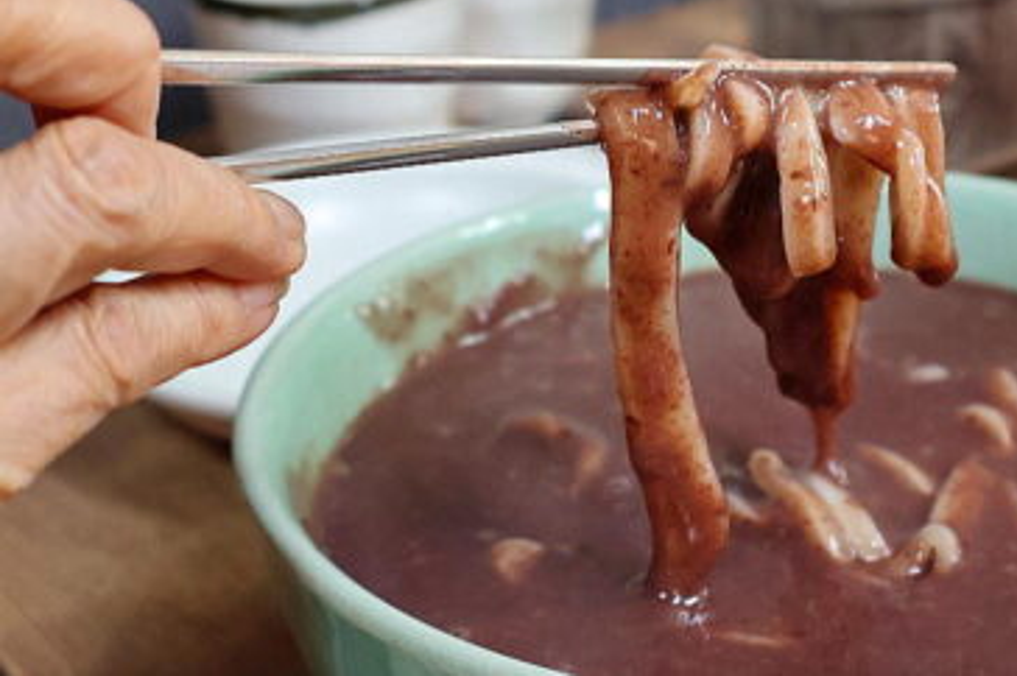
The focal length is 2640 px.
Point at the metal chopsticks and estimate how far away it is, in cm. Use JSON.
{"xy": [470, 74], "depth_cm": 50.6}
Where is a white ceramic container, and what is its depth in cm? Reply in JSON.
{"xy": [325, 20], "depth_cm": 73.1}
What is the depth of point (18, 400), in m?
0.478
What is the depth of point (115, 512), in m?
0.635
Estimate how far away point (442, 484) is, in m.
0.581
